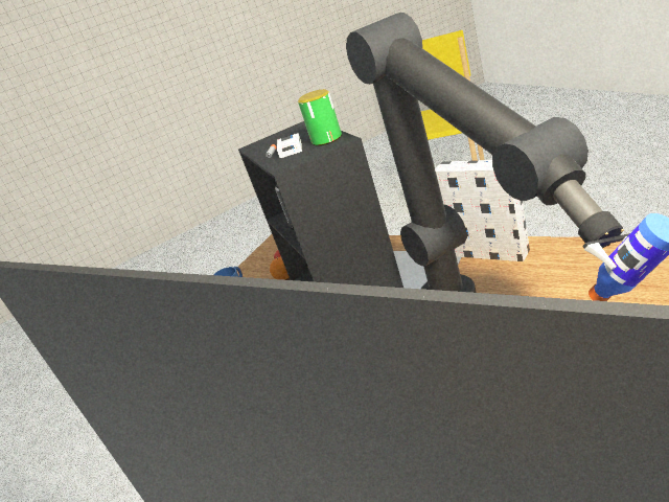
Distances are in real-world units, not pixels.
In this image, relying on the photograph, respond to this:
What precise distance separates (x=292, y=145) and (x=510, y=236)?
583 mm

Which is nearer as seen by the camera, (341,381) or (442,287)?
(341,381)

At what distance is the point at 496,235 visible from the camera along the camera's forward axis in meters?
1.441

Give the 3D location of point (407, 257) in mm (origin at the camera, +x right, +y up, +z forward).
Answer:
(206, -19, 1621)

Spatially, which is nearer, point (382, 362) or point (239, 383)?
point (382, 362)

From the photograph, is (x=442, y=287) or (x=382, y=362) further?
(x=442, y=287)

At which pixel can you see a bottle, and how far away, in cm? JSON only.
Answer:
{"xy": [633, 258], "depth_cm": 79.2}

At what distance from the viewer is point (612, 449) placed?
642 millimetres

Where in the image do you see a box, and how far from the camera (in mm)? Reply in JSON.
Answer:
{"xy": [289, 145], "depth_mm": 1310}

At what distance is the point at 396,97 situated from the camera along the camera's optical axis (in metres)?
1.127

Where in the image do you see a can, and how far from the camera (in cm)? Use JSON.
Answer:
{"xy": [320, 117], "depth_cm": 127.6}

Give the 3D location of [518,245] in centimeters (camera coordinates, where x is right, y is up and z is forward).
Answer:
(45.9, 1.4, 141.9)

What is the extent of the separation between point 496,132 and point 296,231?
51.6 cm

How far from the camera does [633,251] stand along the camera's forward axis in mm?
789

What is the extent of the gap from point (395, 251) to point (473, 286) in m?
0.355

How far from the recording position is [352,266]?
4.551ft

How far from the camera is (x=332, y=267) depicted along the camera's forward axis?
1365 mm

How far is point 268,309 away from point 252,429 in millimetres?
340

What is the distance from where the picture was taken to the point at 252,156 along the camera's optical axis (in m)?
1.402

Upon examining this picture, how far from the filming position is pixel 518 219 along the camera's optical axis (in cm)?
139.5
